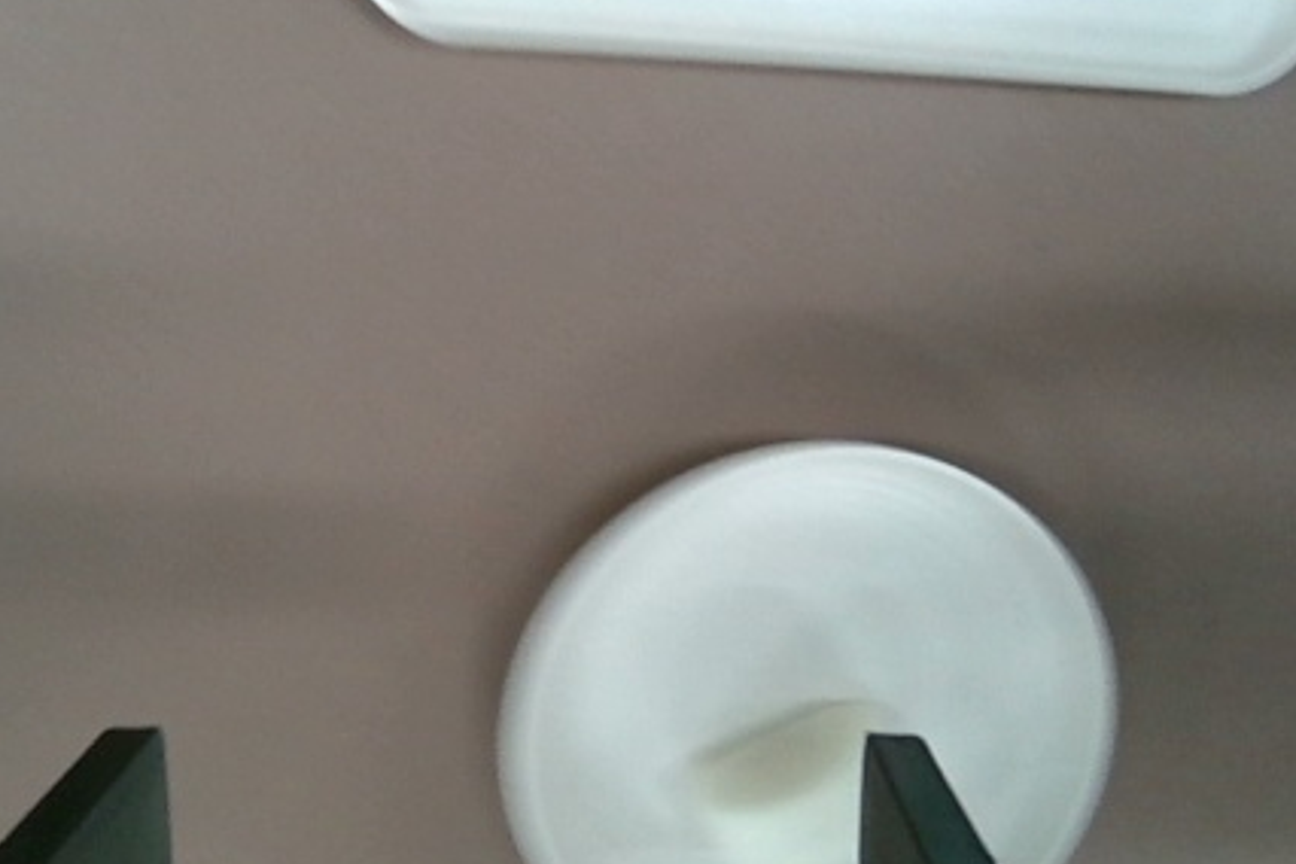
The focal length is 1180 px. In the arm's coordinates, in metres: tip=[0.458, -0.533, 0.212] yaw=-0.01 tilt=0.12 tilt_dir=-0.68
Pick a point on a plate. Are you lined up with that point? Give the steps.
Plate: pixel (978, 597)
Where the gripper would land: (490, 443)
Gap right in the picture: about 0.162 m
Gap up in the picture: about -0.058 m
Picture right, in the arm's axes = (cos(yaw), sin(yaw)) = (cos(-0.01), sin(-0.01)) = (1.000, -0.010)
Picture up, in the arm's axes = (-sin(yaw), cos(yaw)) = (0.010, 1.000)
Move = gap right * picture right + gap up * picture up = 0.162 * (1.000, -0.010) + (-0.058) * (0.010, 1.000) = (0.161, -0.060) m
Goal = tip + move = (0.458, -0.533) + (0.161, -0.060) = (0.619, -0.593) m
Distance to move = sqrt(0.161^2 + (-0.060)^2) = 0.172 m
Lined up (within 0.02 m)? 0.172 >= 0.02, so no
